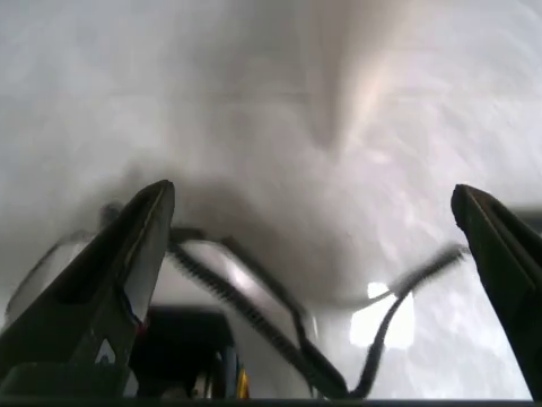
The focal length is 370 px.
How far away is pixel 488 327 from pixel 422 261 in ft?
0.584

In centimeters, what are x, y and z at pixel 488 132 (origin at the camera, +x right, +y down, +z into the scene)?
(41.4, -13.5, 67.9)

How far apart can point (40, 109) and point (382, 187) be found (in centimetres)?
73.6

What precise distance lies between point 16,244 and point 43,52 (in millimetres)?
417

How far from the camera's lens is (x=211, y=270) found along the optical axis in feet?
1.670

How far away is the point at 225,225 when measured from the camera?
29.69 inches

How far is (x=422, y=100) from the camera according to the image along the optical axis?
69.5 cm

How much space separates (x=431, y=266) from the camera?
0.697m

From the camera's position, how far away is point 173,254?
0.500 m

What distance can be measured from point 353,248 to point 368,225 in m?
0.053

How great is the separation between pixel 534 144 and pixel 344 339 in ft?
1.709

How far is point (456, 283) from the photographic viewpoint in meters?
0.692

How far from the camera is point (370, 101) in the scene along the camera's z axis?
0.708m

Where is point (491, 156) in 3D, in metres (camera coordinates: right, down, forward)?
(0.417, -0.089, 0.674)

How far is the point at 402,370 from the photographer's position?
0.710 m

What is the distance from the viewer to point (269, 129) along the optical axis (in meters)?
0.736

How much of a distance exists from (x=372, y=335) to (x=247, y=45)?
62.4 cm

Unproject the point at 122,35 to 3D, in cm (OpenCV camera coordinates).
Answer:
(-30.7, -34.8, 77.6)
